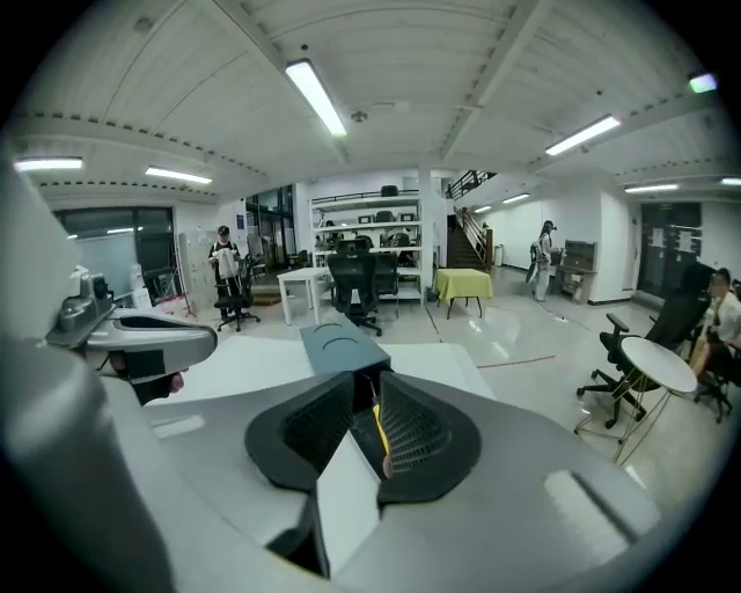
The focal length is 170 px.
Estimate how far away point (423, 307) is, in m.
2.880
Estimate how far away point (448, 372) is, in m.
0.365
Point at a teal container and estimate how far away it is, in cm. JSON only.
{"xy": [342, 345], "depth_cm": 38.5}
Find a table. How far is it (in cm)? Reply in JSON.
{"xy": [254, 352], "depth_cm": 46.0}
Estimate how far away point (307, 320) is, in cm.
262.7
